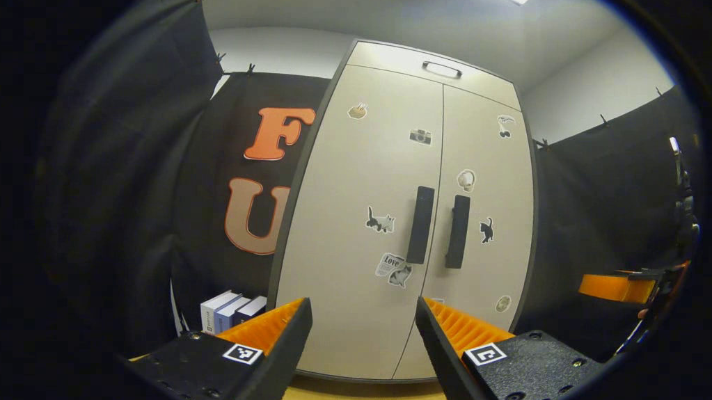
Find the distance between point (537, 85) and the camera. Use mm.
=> about 1119mm
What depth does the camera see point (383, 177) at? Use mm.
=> about 382mm
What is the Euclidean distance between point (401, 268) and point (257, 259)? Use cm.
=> about 62.7cm
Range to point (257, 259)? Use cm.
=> about 76.5cm
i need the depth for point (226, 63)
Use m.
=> about 0.867m
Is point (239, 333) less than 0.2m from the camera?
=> yes
